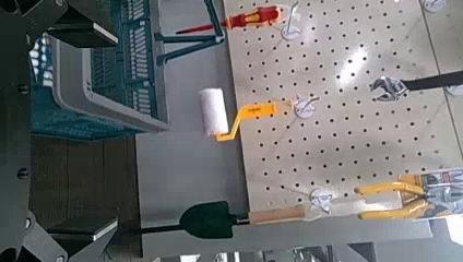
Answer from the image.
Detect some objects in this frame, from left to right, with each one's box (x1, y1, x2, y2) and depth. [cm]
1. red screwdriver: [176, 5, 282, 34], 42.8 cm
2. paint roller: [199, 88, 294, 142], 39.3 cm
3. white pegboard: [228, 0, 462, 210], 45.7 cm
4. white pegboard hook: [281, 1, 301, 40], 50.3 cm
5. white pegboard hook: [295, 96, 320, 119], 47.5 cm
6. white pegboard hook: [310, 189, 333, 214], 44.9 cm
7. yellow pliers: [354, 181, 428, 219], 35.2 cm

